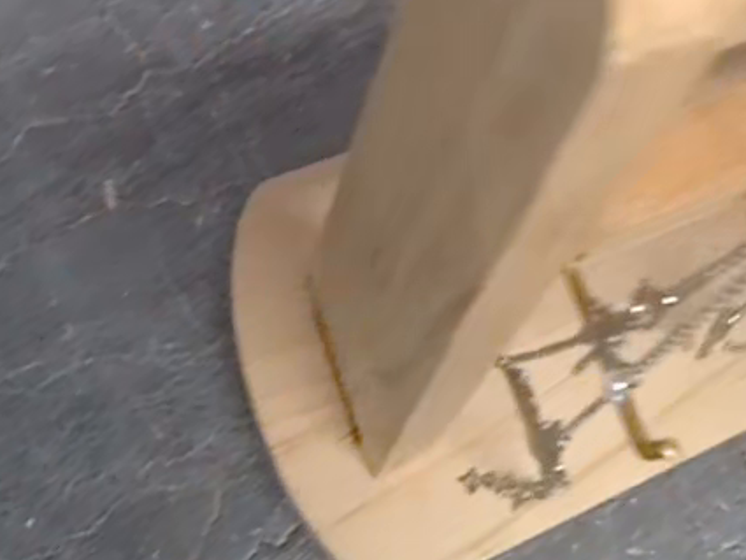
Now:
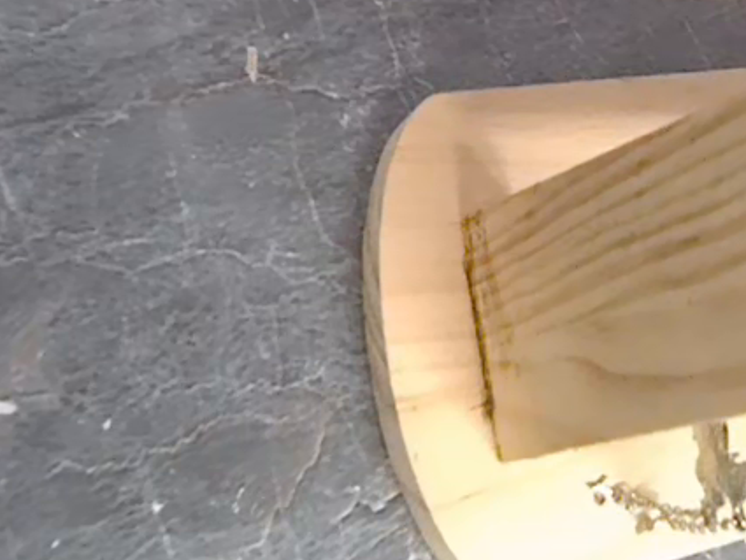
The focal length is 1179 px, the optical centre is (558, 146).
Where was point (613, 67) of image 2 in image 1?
hidden
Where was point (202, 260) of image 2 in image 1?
[91, 368]
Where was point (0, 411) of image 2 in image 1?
out of view
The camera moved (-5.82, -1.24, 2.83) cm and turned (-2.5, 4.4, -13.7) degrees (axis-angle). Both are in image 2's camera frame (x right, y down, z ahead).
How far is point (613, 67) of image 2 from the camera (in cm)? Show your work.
In image 1: hidden, so can't triangulate
Depth by eye ≈ 25.2 cm
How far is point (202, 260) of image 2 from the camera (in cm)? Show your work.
In image 1: (91, 368)
Lens distortion: small, but non-square pixels can throw off triangulation
Depth by eye ≈ 20.7 cm
